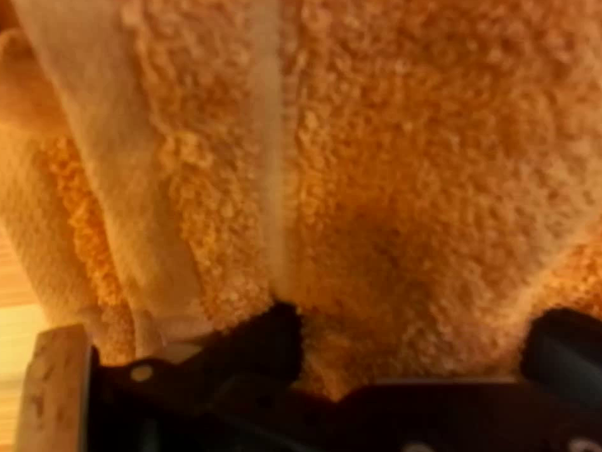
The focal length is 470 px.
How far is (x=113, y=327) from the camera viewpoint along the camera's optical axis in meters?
0.121

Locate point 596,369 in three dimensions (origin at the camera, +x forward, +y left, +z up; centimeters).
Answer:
(8.8, -5.7, -2.8)

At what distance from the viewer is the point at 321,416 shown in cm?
7.8

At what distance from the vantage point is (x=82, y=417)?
3.24 inches

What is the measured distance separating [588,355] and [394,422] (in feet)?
0.164

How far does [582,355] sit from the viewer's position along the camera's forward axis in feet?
0.316

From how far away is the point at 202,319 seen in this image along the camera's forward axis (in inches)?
4.46

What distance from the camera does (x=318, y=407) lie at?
3.15 inches

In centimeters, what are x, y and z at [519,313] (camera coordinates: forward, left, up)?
(10.4, -5.0, -2.0)

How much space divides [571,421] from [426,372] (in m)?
0.039

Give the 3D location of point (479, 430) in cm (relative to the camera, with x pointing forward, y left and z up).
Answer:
(8.2, -3.2, -3.6)

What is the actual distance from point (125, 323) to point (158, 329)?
0.010m

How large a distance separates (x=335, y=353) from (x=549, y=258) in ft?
0.178

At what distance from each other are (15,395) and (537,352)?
15.5 cm

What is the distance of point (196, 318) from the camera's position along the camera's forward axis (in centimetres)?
11.3

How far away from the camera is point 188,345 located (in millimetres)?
113

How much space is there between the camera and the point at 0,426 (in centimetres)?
16.0
